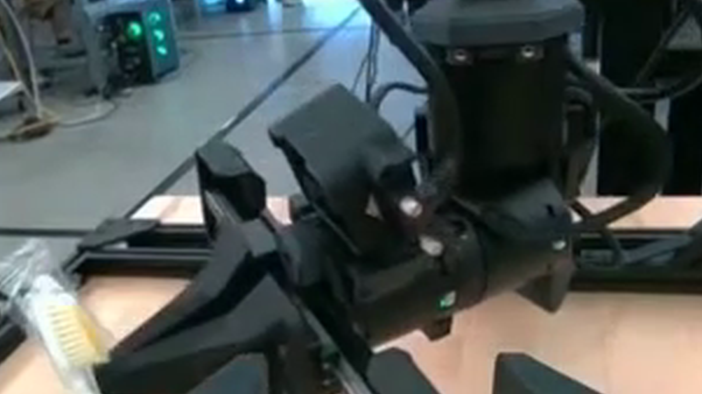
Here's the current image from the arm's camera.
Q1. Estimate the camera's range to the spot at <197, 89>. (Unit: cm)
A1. Roughly 446.4 cm from the viewpoint.

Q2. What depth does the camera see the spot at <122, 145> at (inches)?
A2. Maybe 143.6 in.

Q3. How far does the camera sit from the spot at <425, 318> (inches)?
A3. I'd say 12.0 in.

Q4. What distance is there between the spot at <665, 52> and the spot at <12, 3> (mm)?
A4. It's about 4298 mm.

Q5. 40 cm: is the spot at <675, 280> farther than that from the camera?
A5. yes

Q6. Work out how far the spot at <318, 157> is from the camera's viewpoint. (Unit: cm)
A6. It's roughly 26.2 cm from the lens.

